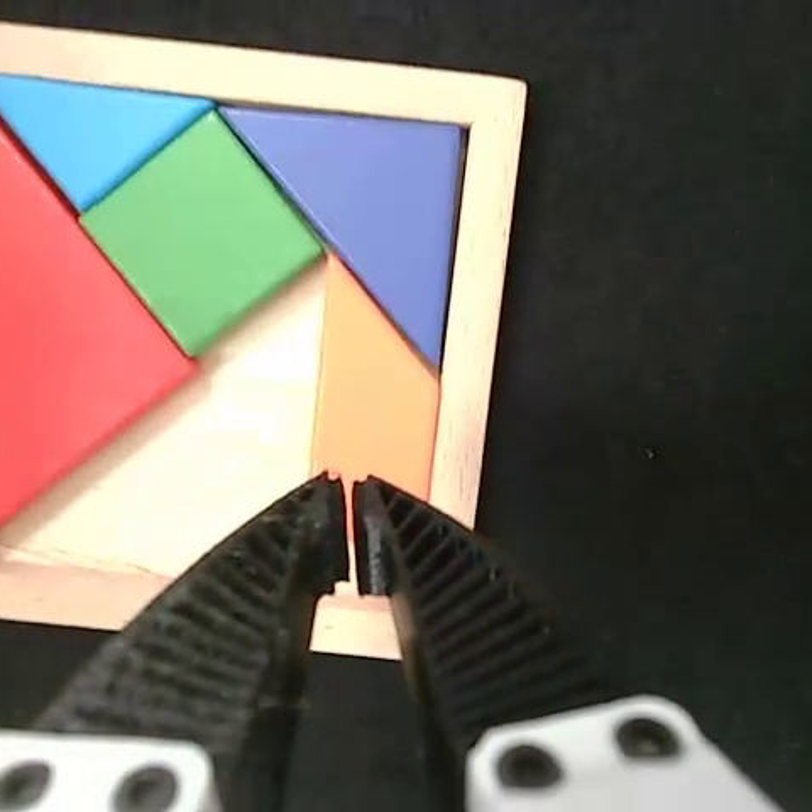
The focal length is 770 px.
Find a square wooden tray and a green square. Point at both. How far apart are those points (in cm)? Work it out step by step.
Square wooden tray: at (493, 288), depth ≈ 15.9 cm
Green square: at (203, 229), depth ≈ 15.8 cm
Gap across the image ≈ 6.1 cm
Depth gap = 15.9 - 15.8 = 0.1 cm
Distance = sqrt(gap across the image^2 + depth gap^2) = sqrt(6.1^2 + 0.1^2) = 6.1 cm
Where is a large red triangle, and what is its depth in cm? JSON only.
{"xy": [41, 339], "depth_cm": 16.2}
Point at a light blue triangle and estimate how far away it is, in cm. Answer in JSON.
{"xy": [92, 127], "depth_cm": 15.8}
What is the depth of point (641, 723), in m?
0.079
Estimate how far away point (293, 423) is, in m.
0.168
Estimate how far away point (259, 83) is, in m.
0.157
